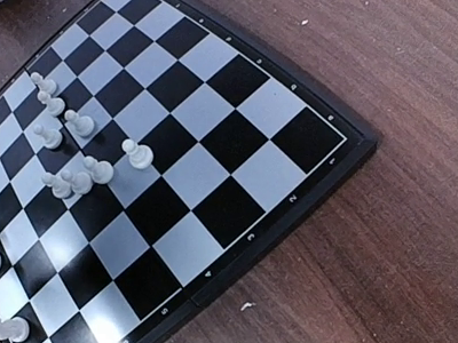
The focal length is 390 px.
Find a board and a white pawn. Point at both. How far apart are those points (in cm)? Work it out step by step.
Board: pixel (108, 269), depth: about 23.9 cm
White pawn: pixel (141, 154), depth: about 24.9 cm
Difference in the image plane: about 7.5 cm
Depth difference = 24.9 - 23.9 = 1.0 cm
Straight-line distance = sqrt(difference in the image plane^2 + depth difference^2) = sqrt(7.5^2 + 1.0^2) = 7.6 cm
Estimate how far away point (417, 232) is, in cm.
19.2
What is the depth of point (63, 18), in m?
0.361
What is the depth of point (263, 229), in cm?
21.1
